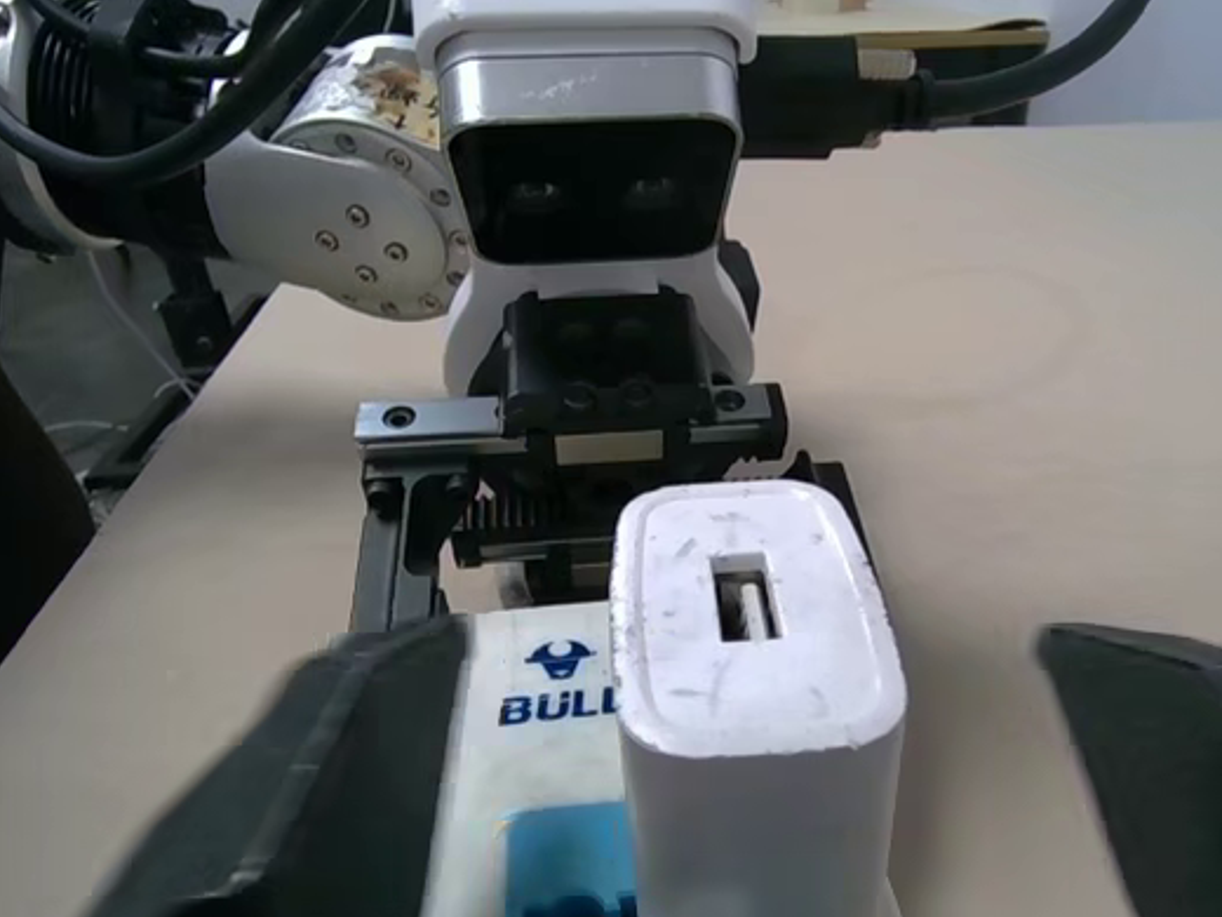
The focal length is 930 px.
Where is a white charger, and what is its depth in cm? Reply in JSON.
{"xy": [757, 668], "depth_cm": 9.2}
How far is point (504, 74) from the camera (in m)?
0.142
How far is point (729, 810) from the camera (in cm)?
8.6
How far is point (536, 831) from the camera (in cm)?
12.3
